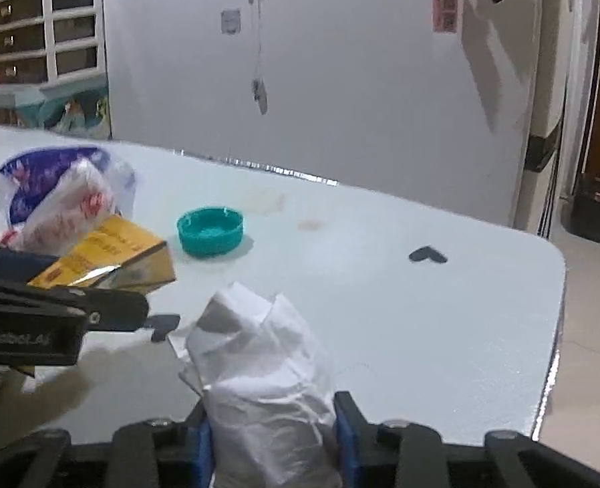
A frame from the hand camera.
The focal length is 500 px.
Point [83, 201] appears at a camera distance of 11 in.
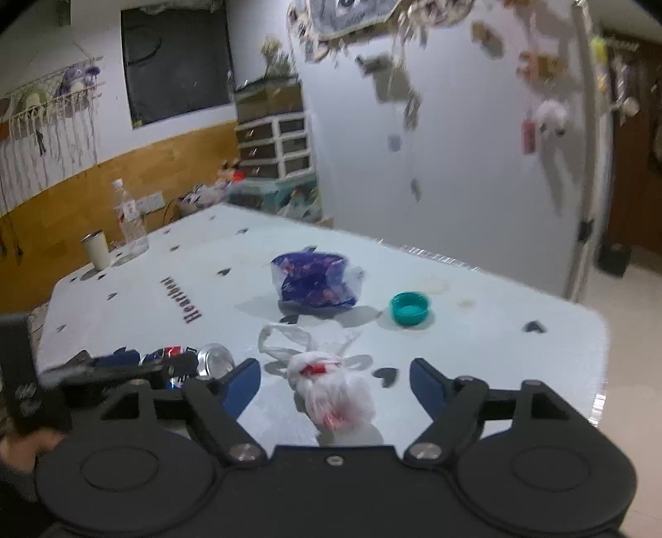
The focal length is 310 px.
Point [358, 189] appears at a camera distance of 50 in.
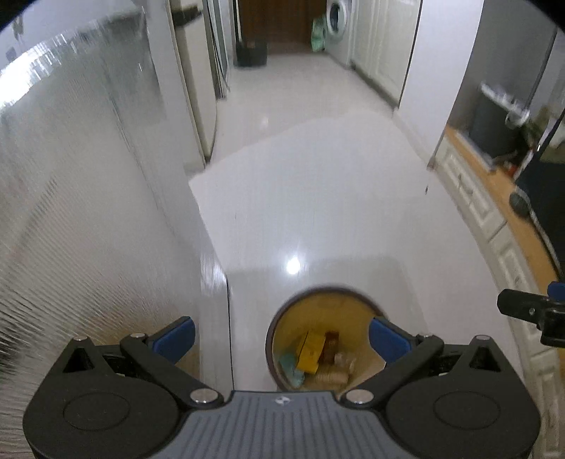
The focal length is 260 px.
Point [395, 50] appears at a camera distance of 42 in.
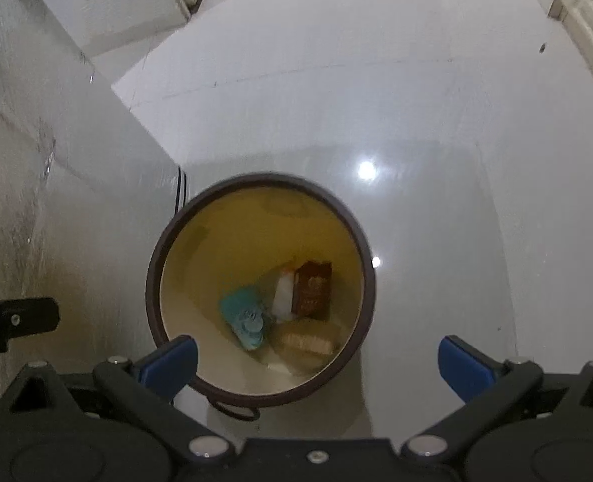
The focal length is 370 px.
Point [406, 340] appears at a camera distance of 22 in.
